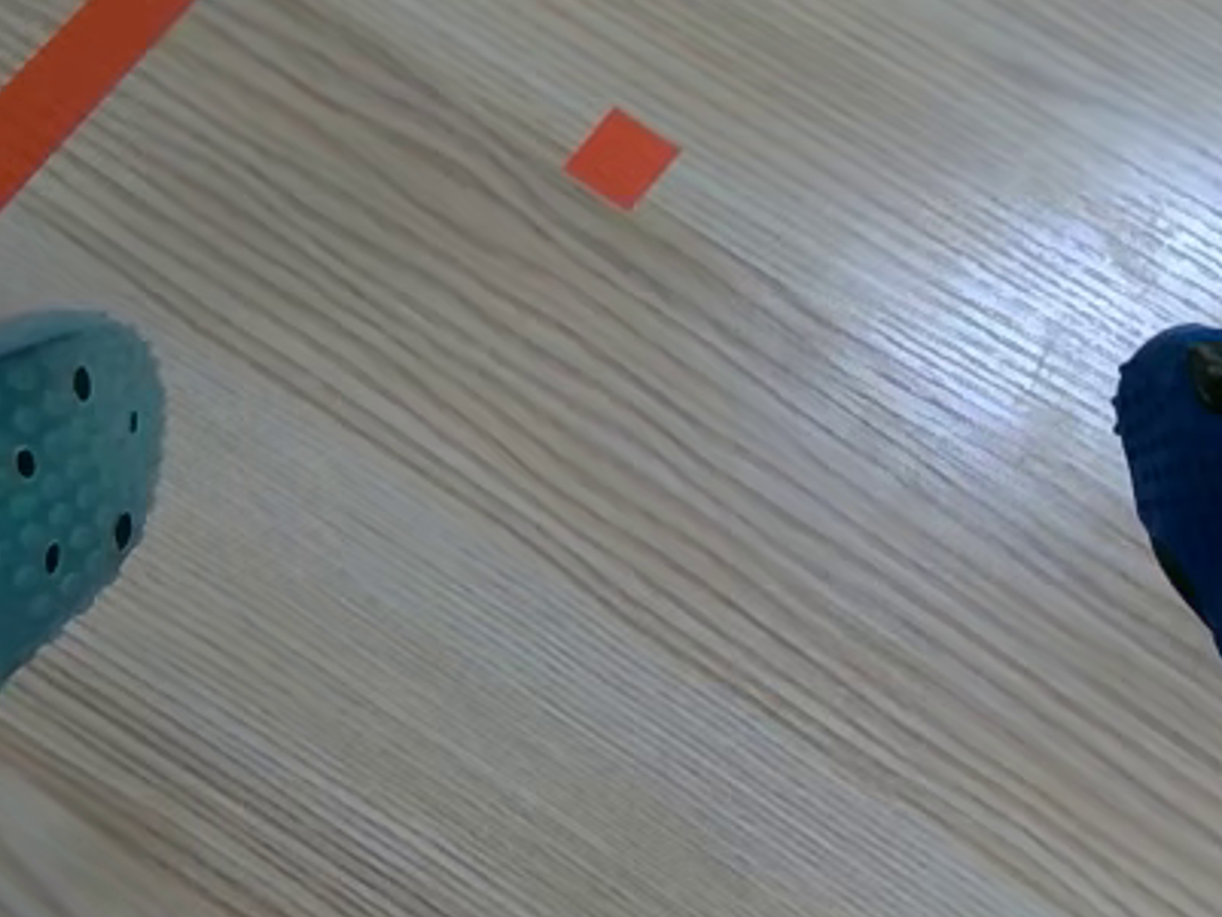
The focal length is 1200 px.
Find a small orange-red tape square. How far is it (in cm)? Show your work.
Pixel: (620, 159)
Endpoints: (599, 194), (644, 126)
Span in pixels = √((644 − 599)² + (194 − 126)²) = 82 px
Real span ≈ 2.0 cm
Distance from the camera = focal length × real span ÷ span in pixels = 1200 × 2.0 ÷ 82 = 29.3 cm
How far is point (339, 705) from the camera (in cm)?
24.2
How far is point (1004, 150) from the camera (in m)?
0.294
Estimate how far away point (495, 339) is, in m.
0.269
